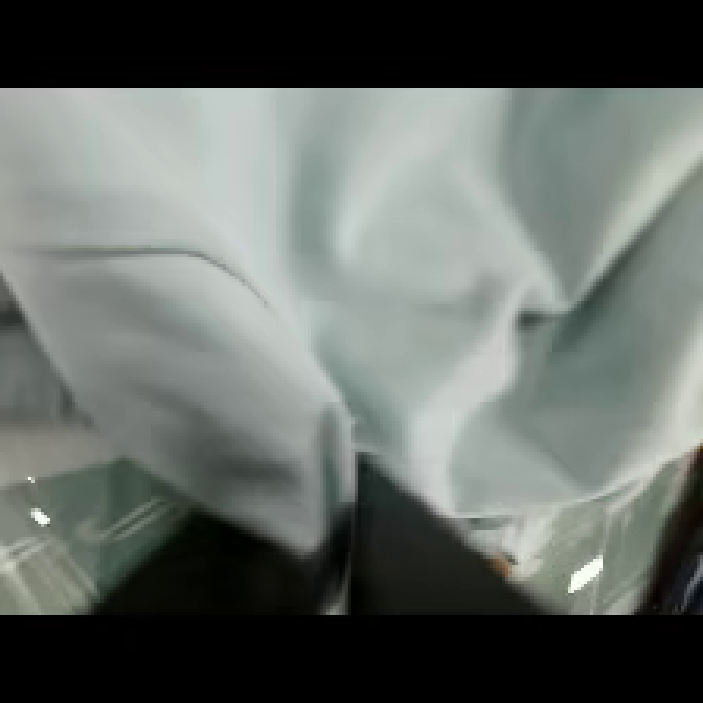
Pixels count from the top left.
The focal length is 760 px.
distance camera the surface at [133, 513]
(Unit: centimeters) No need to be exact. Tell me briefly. The surface at [133, 513] is at a depth of 19 cm.
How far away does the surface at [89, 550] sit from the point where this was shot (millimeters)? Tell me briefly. The distance between the lens and the surface at [89, 550] is 188 mm.
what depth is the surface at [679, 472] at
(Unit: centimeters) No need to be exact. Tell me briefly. The z-distance from the camera to the surface at [679, 472] is 59 cm.
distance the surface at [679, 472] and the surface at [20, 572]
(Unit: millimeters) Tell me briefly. Going straight from the surface at [679, 472] to the surface at [20, 572] covers 546 mm.
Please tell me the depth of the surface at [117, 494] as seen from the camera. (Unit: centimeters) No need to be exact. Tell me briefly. The surface at [117, 494] appears at a camera distance of 19 cm.
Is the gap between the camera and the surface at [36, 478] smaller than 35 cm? Yes
